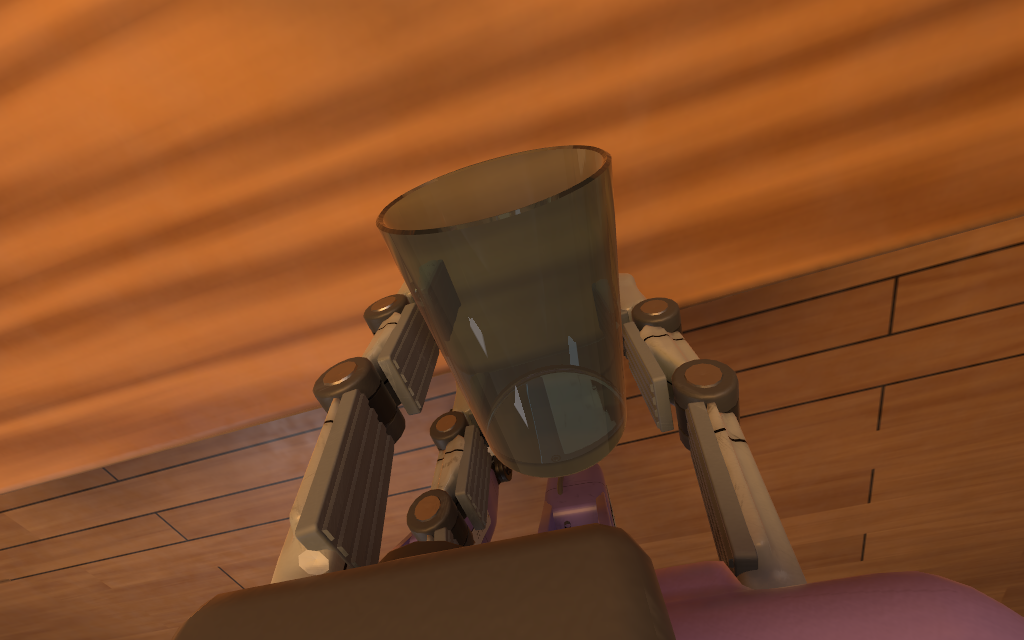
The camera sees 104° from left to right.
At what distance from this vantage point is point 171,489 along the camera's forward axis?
104.3 centimetres

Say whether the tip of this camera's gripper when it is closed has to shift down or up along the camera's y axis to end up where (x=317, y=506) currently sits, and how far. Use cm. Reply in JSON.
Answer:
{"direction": "down", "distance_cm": 2.1}

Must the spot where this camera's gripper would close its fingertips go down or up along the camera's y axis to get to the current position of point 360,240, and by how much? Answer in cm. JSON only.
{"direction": "up", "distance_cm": 5.6}

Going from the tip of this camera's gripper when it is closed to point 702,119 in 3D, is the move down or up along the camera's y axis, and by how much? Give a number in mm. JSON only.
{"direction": "up", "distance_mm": 110}

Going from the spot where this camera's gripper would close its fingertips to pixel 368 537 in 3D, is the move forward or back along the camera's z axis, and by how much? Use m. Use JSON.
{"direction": "back", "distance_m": 0.079}

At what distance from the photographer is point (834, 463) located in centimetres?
95.6

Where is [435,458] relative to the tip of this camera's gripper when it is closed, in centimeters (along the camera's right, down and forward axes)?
(-19.4, 32.4, 81.8)

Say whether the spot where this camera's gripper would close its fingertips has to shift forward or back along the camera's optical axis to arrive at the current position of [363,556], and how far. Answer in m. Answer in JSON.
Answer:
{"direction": "back", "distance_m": 0.084}

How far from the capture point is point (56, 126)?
0.21 m

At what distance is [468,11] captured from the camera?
183mm

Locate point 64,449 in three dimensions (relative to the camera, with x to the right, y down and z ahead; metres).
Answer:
(-0.359, 0.104, 0.324)

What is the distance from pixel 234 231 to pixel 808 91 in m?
0.31

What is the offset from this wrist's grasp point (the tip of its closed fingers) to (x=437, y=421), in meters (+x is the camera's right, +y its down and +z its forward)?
(-0.039, 0.031, 0.004)

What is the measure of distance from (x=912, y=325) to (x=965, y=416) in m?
0.32

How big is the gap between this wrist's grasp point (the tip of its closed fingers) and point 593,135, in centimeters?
12.1

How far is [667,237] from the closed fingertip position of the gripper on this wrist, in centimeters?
12.5

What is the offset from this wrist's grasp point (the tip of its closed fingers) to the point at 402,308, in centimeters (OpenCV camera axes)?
(-4.4, -1.3, -2.7)

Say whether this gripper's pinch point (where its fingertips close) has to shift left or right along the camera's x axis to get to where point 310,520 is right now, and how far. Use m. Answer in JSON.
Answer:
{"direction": "left", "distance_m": 0.041}

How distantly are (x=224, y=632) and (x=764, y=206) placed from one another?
0.27 meters

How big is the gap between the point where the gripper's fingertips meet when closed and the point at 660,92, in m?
0.14
